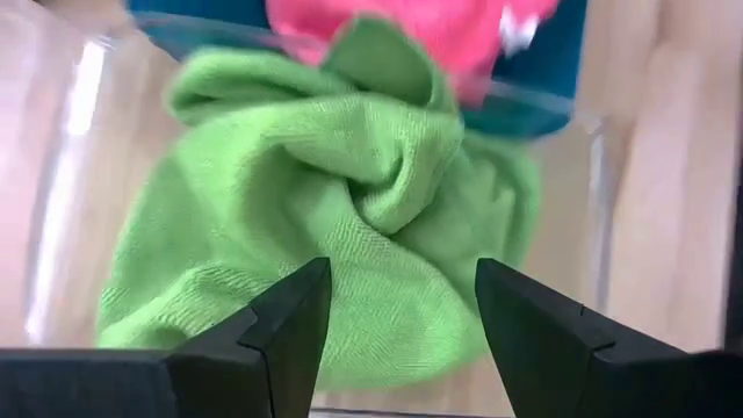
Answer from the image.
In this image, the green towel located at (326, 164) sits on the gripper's left.
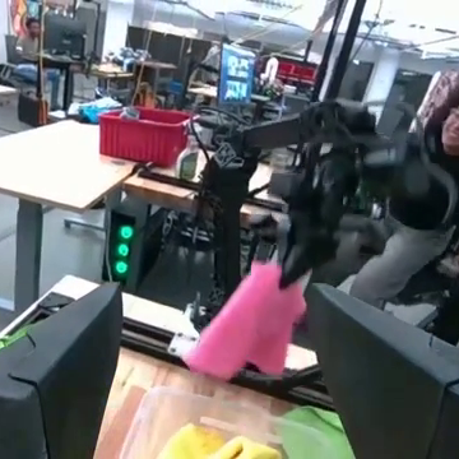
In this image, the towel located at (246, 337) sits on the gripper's right.
